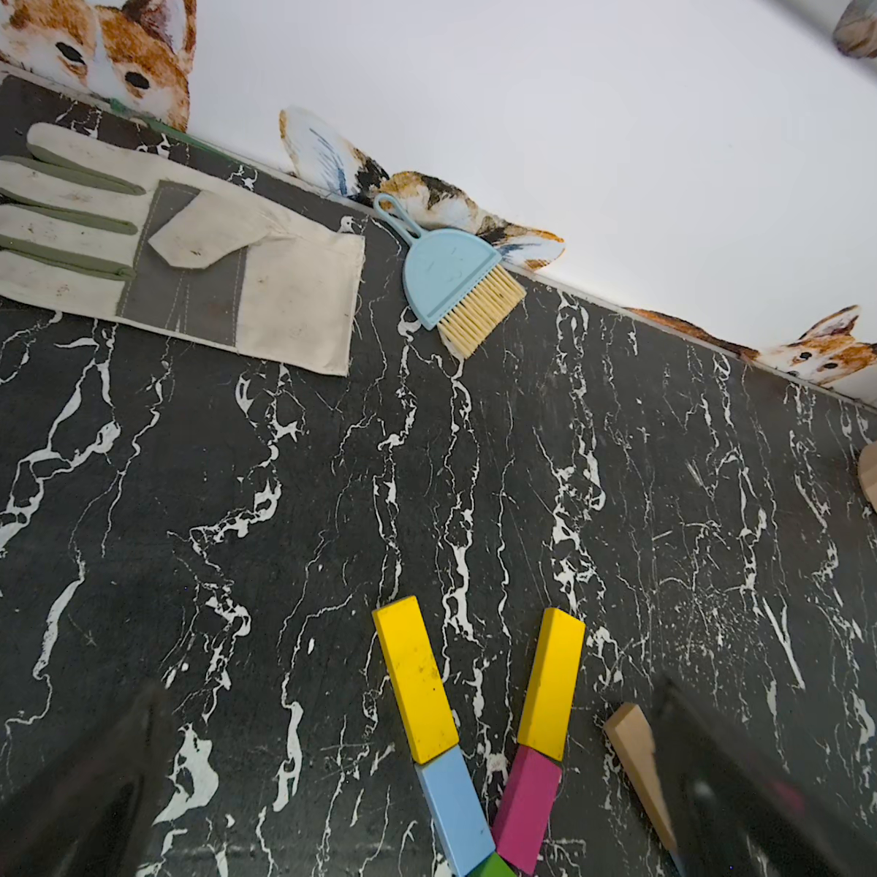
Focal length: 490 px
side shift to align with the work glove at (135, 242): Left: 7.8in.
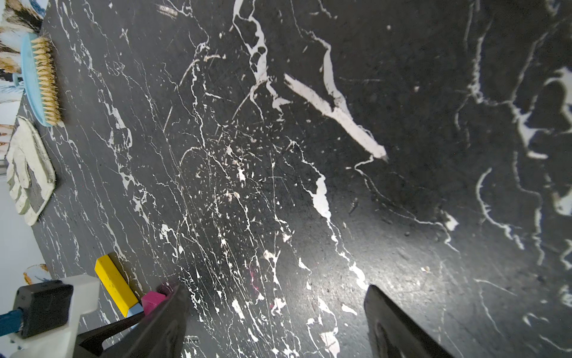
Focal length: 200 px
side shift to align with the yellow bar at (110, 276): Left: 9.9in.
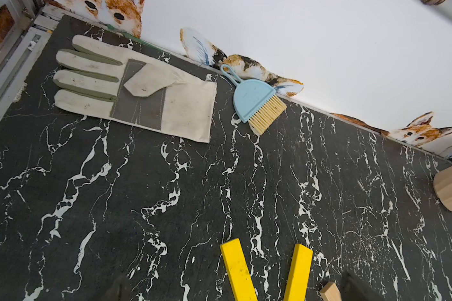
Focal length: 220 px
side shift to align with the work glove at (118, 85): Left: 7.7in.
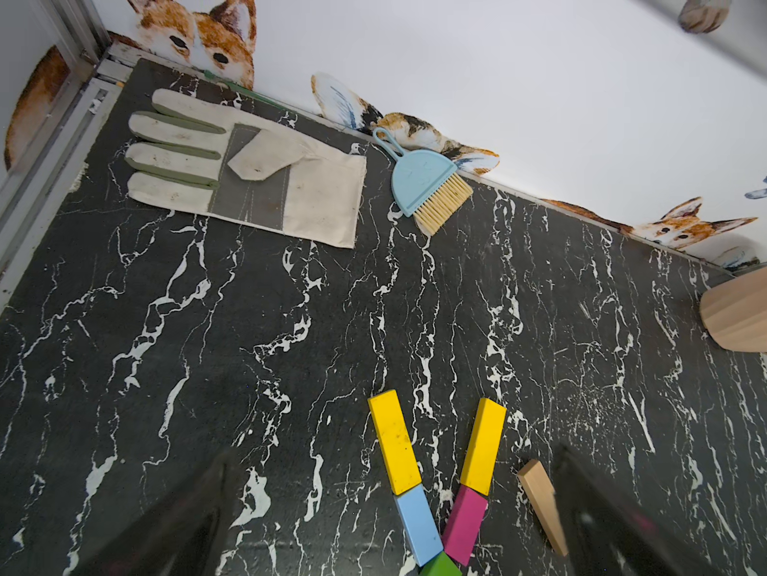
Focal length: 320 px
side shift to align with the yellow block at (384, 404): Left: 0.6in.
